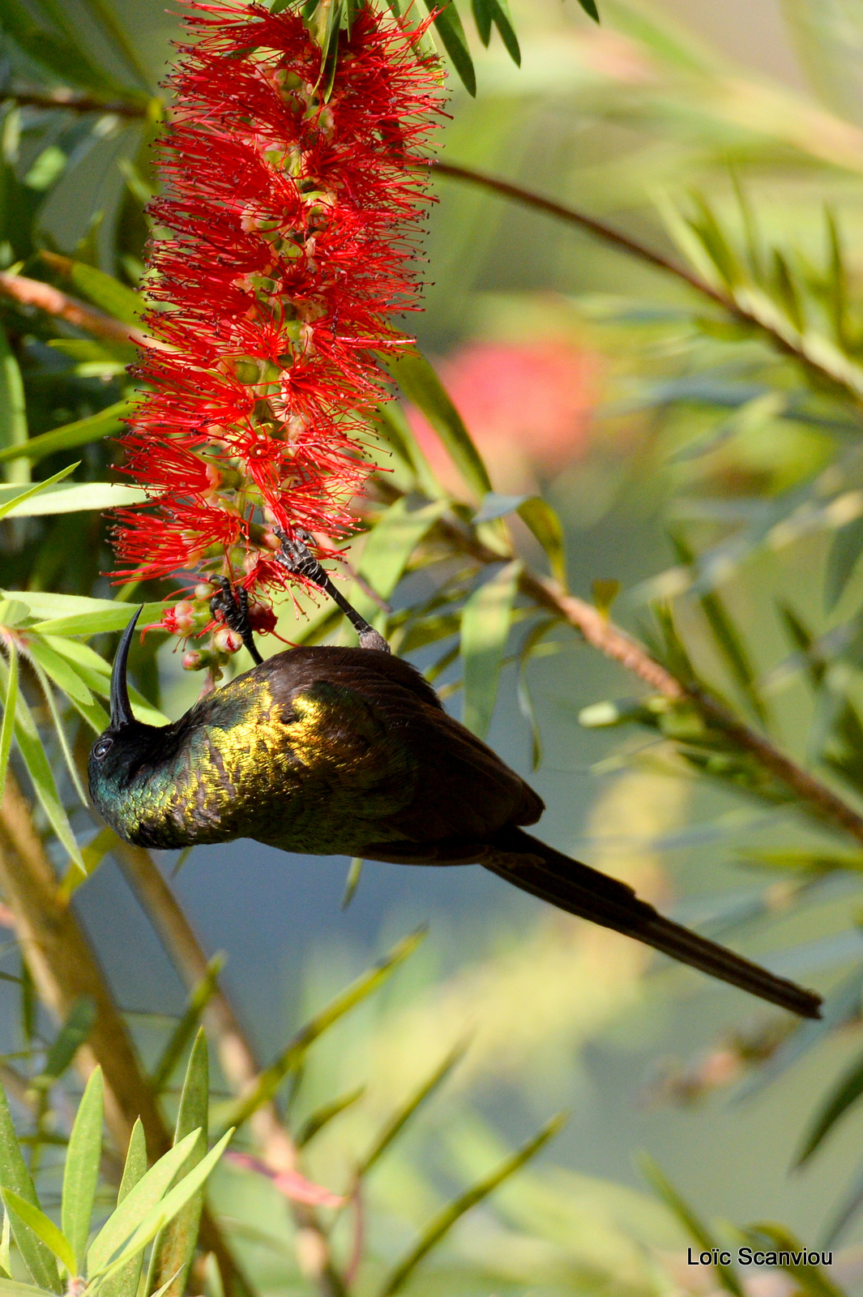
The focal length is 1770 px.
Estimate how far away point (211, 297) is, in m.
0.33
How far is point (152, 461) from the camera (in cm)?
33.4
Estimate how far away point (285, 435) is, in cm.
33.9
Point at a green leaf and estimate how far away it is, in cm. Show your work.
Pixel: (319, 1029)
Opposite edges: (226, 1122), (423, 927)
Span in pixels = √((423 − 226)² + (1122 − 927)²) = 277 px
Physical span ≈ 6.2 cm
Distance = focal length × physical span / span in pixels = 1770 × 6.2 / 277 = 39.6 cm
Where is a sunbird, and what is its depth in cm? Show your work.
Pixel: (359, 782)
Opposite edges: (110, 689), (821, 1000)
Span in pixels = √((821 − 110)² + (1000 − 689)²) = 776 px
Physical span ≈ 16.1 cm
Distance = focal length × physical span / span in pixels = 1770 × 16.1 / 776 = 36.7 cm
